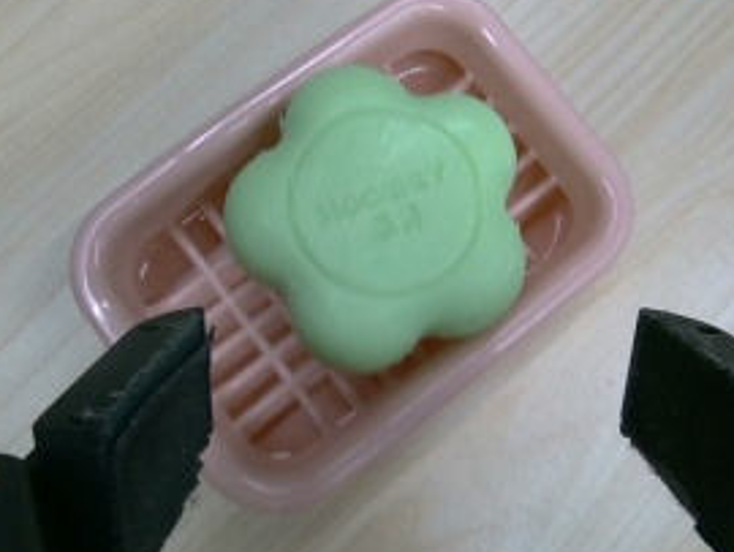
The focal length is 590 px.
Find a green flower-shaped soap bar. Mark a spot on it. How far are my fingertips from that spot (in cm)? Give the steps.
Where the fingertips would meet: pixel (417, 346), depth ≈ 11.4 cm
Green flower-shaped soap bar: pixel (373, 232), depth ≈ 11.7 cm
Ahead = object depth - fingertip depth = 11.7 - 11.4 = 0.3 cm
Right of the fingertips ≈ -0.8 cm
Down from the fingertips ≈ -2.2 cm
Distance = √(ahead² + right² + down²) = √(0.3² + (-0.8)² + (-2.2)²) = 2.4 cm
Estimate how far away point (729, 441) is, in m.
0.074
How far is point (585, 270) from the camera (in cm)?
13.9
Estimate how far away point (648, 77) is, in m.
0.180
